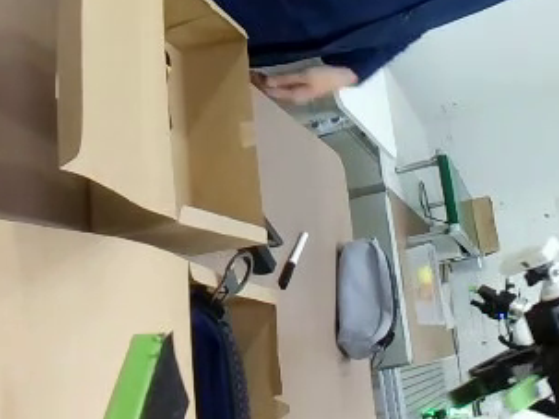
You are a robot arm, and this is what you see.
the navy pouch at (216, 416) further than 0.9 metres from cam No.
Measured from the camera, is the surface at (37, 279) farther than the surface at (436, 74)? No.
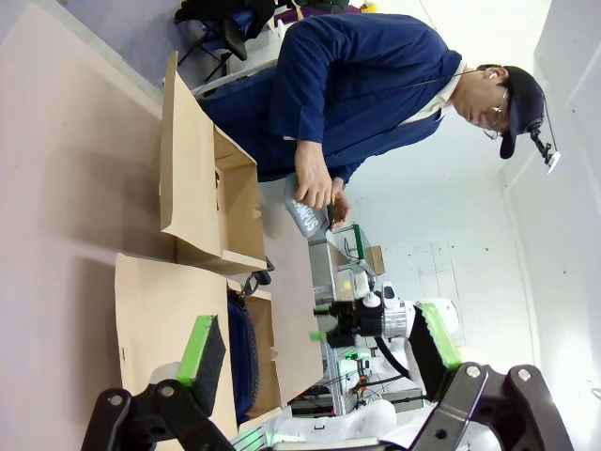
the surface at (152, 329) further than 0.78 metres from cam No.
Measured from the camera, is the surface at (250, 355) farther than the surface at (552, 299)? No.
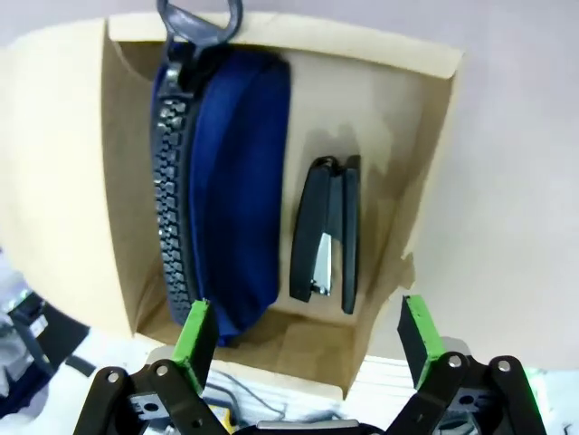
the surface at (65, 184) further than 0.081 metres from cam Yes.
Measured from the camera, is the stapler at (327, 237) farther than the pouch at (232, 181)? Yes.
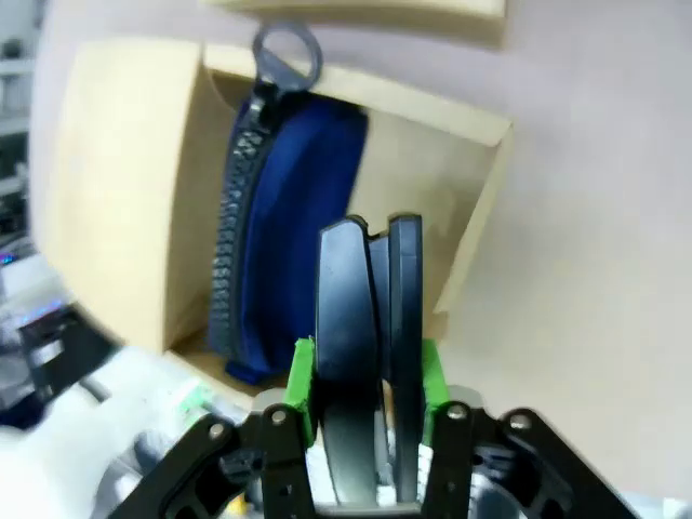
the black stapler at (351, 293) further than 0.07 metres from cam Yes.
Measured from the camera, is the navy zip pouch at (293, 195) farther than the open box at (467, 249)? Yes.
